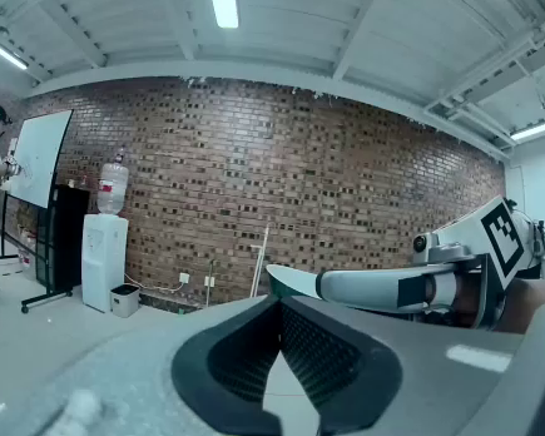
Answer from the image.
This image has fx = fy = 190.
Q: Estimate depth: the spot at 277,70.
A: 168.8 cm
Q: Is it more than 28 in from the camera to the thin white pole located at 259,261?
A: yep
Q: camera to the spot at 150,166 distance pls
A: 163.3 cm
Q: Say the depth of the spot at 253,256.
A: 168.8 cm
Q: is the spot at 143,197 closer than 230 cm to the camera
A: yep
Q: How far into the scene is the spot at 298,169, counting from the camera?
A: 170.3 cm
